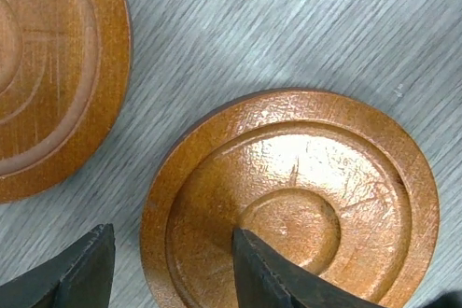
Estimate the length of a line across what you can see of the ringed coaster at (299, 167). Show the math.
Real size ≈ 11.0 cm
Opposite edges: (142, 260), (429, 168)
Apparent size = √((429 - 142)² + (260 - 168)²) = 301 px
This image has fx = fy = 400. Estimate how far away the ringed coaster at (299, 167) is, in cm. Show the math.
Depth = focal length × real size / apparent size = 400 × 11.0 / 301 = 14.6 cm
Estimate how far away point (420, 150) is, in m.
0.14
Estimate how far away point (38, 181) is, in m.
0.14
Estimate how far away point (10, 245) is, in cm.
15.8
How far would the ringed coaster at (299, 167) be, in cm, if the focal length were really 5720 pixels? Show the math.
Depth = focal length × real size / apparent size = 5720 × 11.0 / 301 = 209.0 cm
